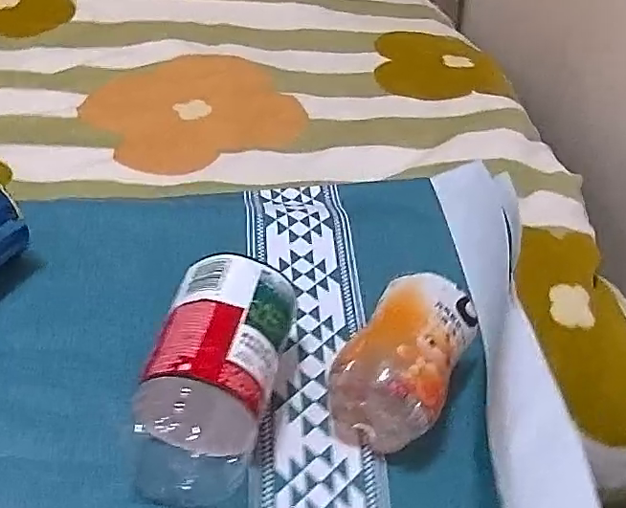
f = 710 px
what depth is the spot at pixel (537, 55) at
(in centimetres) 120.7 cm.
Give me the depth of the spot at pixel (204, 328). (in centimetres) 33.8 cm.
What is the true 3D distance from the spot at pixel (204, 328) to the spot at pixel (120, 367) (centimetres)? 7.9 cm.
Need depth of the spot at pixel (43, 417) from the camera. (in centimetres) 35.5 cm.
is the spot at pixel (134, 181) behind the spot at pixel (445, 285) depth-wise Yes.
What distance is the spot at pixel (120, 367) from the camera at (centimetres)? 38.6 cm.
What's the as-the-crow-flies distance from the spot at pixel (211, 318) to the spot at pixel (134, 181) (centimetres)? 50.2 cm.
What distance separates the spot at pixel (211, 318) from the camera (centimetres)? 34.3 cm.
